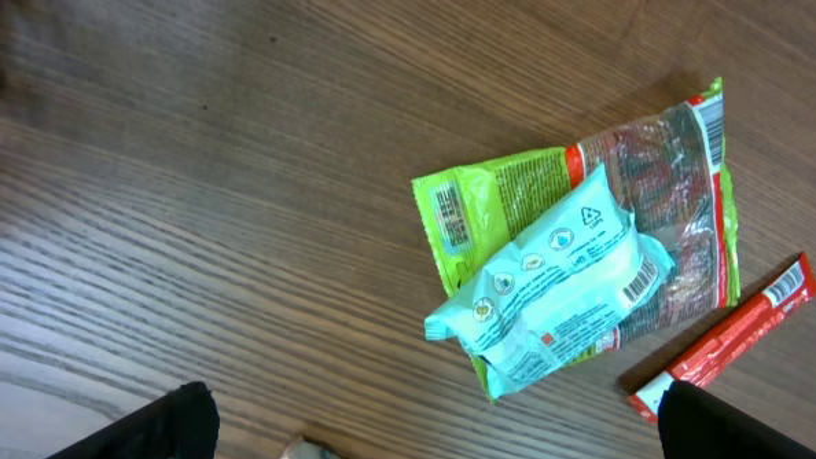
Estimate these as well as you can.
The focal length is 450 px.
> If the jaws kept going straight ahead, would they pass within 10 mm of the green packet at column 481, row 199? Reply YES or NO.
NO
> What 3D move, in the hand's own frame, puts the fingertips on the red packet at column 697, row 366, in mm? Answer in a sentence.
It's 168 mm right, 124 mm down and 156 mm forward.
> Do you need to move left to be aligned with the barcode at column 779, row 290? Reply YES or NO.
NO
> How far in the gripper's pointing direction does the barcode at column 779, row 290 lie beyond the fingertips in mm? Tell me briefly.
Approximately 181 mm.
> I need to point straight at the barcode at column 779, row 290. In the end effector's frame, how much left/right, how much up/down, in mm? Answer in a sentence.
The in-plane displacement from the gripper axis to the barcode at column 779, row 290 amounts to 225 mm right and 82 mm down.
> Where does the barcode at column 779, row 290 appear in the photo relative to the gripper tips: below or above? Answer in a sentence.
In the photo, the barcode at column 779, row 290 is above the gripper tips.
